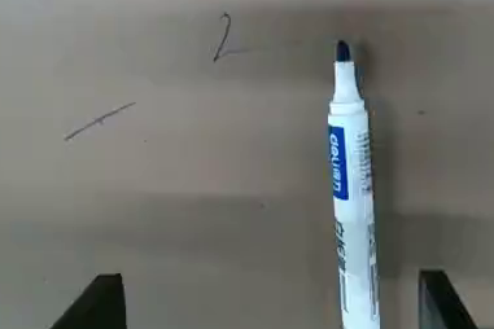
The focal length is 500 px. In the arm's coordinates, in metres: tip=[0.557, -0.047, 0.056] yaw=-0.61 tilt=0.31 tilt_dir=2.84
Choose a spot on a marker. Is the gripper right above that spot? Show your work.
Marker: pixel (354, 240)
Going straight down, the gripper lands at: (320, 207)
Gap right in the picture ≈ 0.019 m
Gap up in the picture ≈ 0.001 m
Picture right, in the arm's axes = (cos(yaw), sin(yaw)) = (cos(-0.61), sin(-0.61)) = (0.820, -0.573)
Picture up, in the arm's axes = (-sin(yaw), cos(yaw)) = (0.573, 0.820)
Move = gap right × picture right + gap up × picture up = 0.019 × (0.820, -0.573) + 0.001 × (0.573, 0.820) = (0.016, -0.010) m
Goal = tip + move = (0.557, -0.047) + (0.016, -0.010) = (0.573, -0.057) m
Length of the move = √(0.016² + (-0.010)²) = 0.019 m
Lined up (within 0.02 m)? 0.019 < 0.02, so yes
